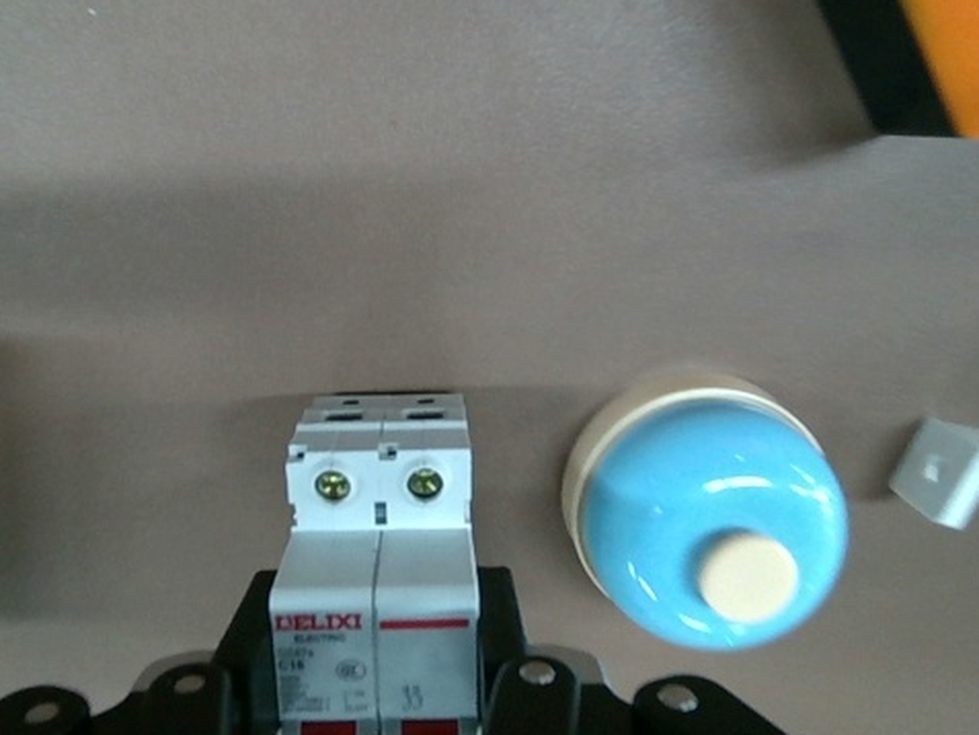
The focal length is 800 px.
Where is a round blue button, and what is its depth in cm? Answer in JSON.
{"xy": [705, 514], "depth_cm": 16.7}
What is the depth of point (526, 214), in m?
0.189
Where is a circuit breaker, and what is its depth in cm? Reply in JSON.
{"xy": [380, 565], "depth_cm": 14.3}
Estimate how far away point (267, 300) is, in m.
0.194
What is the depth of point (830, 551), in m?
0.173
